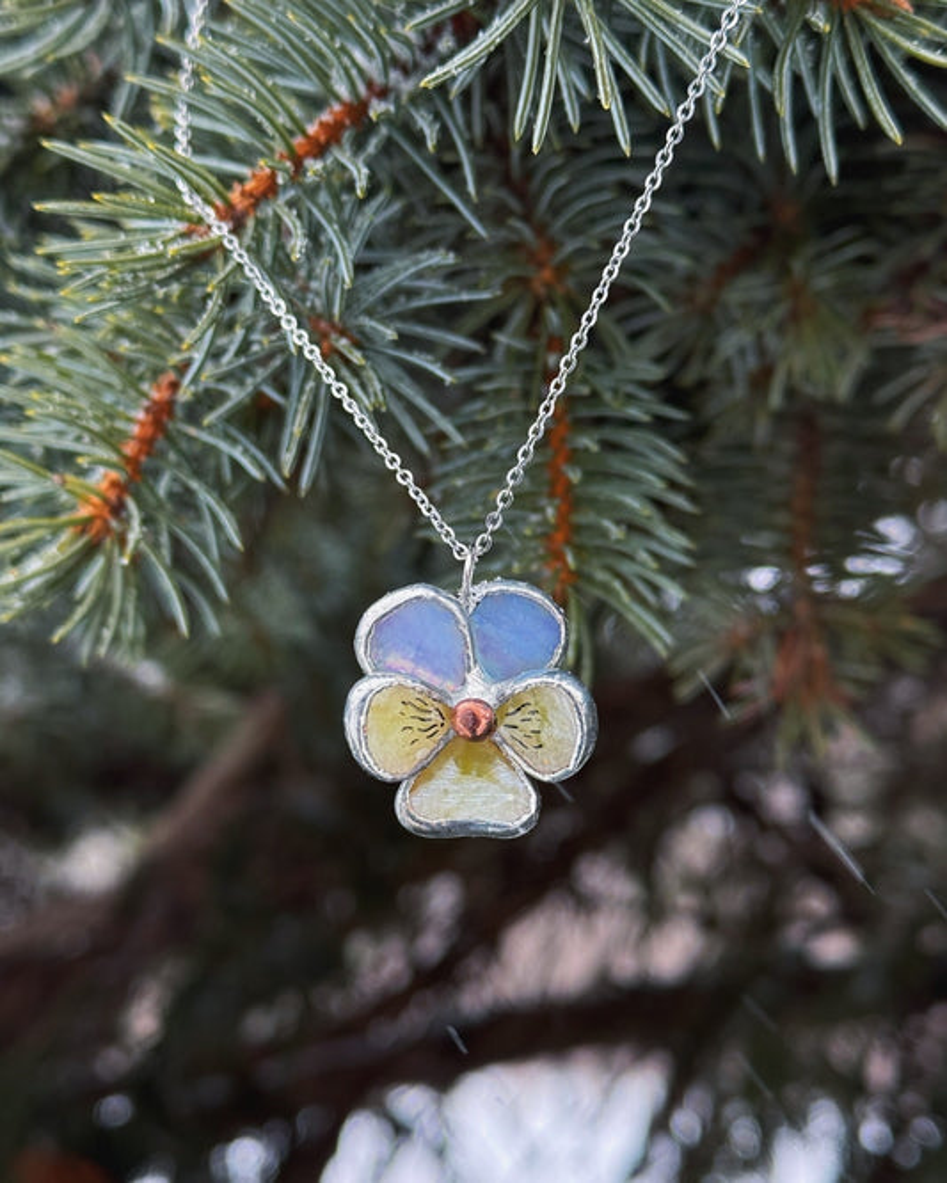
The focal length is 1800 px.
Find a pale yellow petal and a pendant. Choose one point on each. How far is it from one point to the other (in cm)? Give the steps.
Pale yellow petal: at (468, 794), depth: about 19.9 cm
Pendant: at (468, 706), depth: about 20.0 cm
Difference across the image: about 1.0 cm
Depth difference = 20.0 - 19.9 = 0.1 cm
Distance = sqrt(difference across the image^2 + depth difference^2) = sqrt(1.0^2 + 0.1^2) = 1.0 cm
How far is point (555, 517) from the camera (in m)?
0.208
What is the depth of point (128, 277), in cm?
18.9
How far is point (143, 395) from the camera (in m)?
0.201
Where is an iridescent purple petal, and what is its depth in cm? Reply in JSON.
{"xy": [418, 638], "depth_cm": 20.1}
